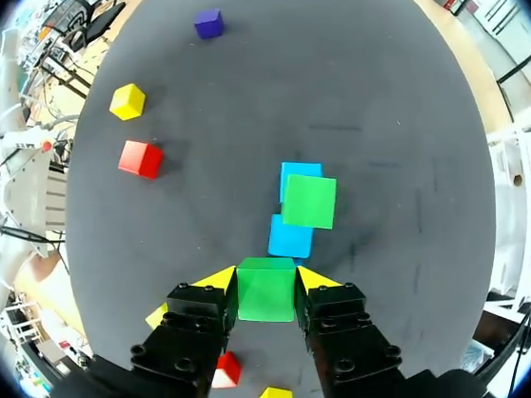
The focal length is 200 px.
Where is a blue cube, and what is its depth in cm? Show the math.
Position in the image: (289, 240)
Edges: (270, 234), (311, 239)
Span in the image = √((311 - 270)² + (239 - 234)²) = 41 px
Actual span ≈ 2.9 cm
Distance = focal length × actual span / span in the image = 200 × 2.9 / 41 = 14.1 cm
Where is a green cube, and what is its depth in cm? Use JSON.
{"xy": [265, 279], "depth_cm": 9.1}
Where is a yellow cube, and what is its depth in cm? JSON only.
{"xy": [128, 97], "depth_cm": 15.6}
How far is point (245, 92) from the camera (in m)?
0.183
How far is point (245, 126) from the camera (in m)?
0.179
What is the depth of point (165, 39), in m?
0.196
